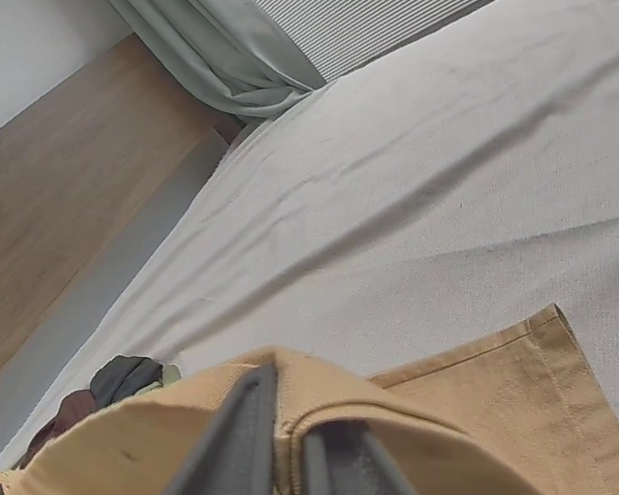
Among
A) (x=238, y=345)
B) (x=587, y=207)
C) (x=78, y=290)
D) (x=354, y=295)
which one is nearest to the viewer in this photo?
(x=587, y=207)

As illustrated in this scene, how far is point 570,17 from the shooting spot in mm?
500

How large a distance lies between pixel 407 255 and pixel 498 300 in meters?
0.122

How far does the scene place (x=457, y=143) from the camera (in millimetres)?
494

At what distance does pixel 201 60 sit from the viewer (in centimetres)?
108.1

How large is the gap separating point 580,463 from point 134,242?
1025 mm

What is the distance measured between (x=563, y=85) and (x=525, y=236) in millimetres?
223

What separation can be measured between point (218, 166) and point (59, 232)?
0.480 meters

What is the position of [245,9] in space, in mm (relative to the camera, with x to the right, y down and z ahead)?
(-173, -646, 1006)

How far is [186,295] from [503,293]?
1.692ft

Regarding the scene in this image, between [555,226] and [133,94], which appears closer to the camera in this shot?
[555,226]

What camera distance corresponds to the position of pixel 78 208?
0.934 m

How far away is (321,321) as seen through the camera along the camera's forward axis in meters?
0.442

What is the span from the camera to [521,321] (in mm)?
292

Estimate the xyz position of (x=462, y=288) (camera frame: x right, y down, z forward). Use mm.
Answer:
(129, 38, 349)

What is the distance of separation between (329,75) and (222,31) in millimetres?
342

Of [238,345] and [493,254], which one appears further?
[238,345]

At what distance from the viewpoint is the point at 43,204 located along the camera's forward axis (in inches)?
34.51

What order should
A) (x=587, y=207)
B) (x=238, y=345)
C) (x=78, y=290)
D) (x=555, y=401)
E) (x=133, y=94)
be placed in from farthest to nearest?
(x=133, y=94) > (x=78, y=290) > (x=238, y=345) > (x=587, y=207) > (x=555, y=401)

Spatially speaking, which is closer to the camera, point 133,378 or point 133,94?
point 133,378

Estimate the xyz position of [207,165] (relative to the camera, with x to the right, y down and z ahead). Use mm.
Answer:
(-307, -240, 1217)

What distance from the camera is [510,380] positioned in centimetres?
26.5

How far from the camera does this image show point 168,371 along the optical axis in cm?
54.3
